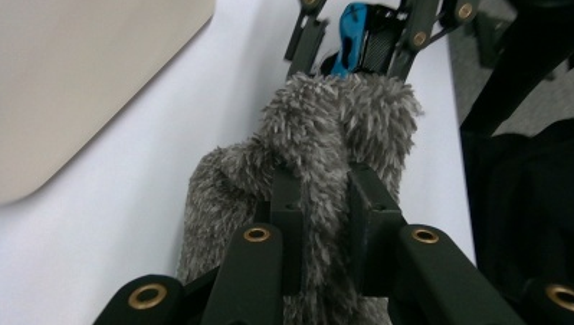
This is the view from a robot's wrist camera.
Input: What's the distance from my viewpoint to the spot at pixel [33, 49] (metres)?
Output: 0.160 m
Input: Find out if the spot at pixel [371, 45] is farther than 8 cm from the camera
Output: yes
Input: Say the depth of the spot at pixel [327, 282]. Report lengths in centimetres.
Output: 8.8 cm
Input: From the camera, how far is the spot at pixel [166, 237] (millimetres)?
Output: 208 mm
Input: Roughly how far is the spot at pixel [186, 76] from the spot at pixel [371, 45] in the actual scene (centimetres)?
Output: 16.7 cm
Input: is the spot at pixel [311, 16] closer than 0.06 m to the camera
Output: no
